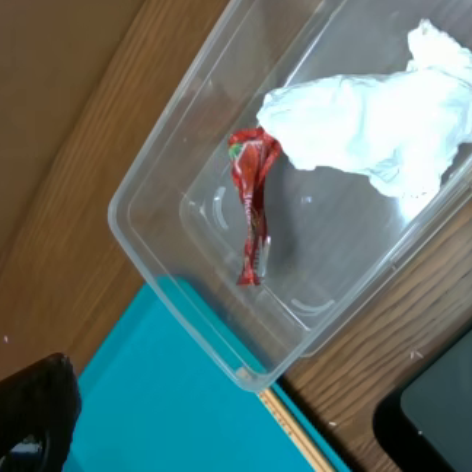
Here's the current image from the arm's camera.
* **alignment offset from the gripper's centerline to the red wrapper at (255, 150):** 4.1 cm left, 5.0 cm down
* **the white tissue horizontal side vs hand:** Right
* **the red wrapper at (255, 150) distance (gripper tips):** 31.5 cm
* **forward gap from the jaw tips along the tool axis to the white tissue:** 25.9 cm
